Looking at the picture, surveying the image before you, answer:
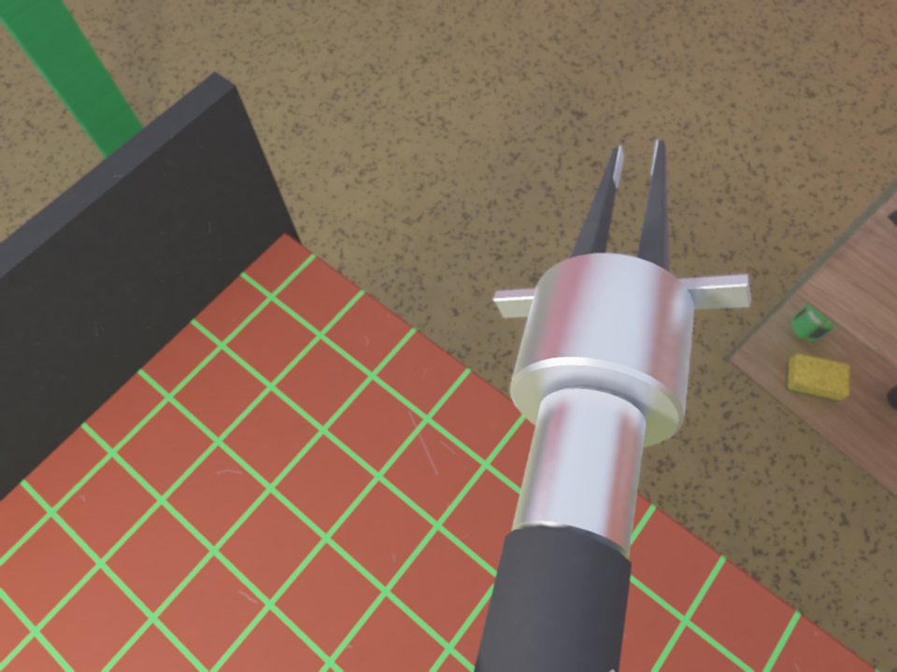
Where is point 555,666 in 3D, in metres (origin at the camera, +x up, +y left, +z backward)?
(-0.096, -0.031, -0.189)

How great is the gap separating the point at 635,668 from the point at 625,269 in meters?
0.302

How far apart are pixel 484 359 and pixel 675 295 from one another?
40.59 inches

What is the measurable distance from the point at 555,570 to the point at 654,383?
7.5 centimetres

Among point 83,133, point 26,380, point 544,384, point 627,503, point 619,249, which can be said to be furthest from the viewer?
point 83,133

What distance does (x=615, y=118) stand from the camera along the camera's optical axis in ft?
5.012

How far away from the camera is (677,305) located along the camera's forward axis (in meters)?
0.256

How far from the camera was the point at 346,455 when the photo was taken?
48.7 centimetres

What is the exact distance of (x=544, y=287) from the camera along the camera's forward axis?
0.898 feet

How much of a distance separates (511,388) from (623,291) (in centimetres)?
5.9

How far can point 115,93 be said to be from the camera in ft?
4.442

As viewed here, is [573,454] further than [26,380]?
No

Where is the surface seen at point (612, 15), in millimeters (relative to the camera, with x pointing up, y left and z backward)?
(818, -418, -1664)

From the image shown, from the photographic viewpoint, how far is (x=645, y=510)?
467 mm

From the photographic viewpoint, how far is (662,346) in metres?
0.241

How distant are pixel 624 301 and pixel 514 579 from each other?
0.108m

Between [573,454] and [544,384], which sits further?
[544,384]

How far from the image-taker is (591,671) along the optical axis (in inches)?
7.52

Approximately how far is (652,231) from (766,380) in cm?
109.6

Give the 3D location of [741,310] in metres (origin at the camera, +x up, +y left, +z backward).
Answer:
(0.052, -0.592, -1.319)

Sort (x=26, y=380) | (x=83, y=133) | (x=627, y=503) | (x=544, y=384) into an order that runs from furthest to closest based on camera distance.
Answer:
(x=83, y=133), (x=26, y=380), (x=544, y=384), (x=627, y=503)

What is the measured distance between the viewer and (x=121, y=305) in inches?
18.07

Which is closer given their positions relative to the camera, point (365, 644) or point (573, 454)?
point (573, 454)
